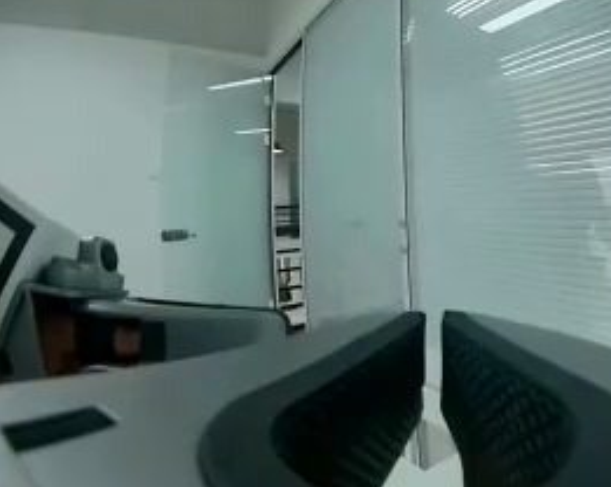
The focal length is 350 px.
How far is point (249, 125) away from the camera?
3068 millimetres

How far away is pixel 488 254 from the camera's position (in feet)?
2.89

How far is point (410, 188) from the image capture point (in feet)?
3.87

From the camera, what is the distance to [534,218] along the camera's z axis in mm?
719

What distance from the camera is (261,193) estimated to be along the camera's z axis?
316.4 cm

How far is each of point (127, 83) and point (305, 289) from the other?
203.6 centimetres

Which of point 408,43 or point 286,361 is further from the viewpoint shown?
point 408,43

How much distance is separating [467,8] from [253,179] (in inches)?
97.75

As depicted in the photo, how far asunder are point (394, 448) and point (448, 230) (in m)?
1.01

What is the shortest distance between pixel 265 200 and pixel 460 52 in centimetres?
244.8

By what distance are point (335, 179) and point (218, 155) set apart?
1552 mm

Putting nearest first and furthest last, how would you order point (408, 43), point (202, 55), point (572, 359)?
1. point (572, 359)
2. point (408, 43)
3. point (202, 55)

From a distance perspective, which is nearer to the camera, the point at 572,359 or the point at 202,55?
the point at 572,359

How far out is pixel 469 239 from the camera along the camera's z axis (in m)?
0.94

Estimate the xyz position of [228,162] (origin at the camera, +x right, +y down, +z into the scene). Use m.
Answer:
(-0.653, -0.639, 3.020)

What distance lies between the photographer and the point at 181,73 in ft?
9.12

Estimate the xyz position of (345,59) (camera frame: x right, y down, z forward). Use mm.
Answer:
(149, -880, 1583)

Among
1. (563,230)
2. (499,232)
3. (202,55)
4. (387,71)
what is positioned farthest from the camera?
(202,55)

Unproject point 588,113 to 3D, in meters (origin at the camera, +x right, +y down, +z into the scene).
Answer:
(0.575, -0.251, 0.535)

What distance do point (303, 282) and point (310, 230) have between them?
0.38 m

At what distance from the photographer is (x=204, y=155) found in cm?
293.3

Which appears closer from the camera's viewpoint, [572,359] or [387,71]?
[572,359]

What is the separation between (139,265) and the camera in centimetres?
278.5
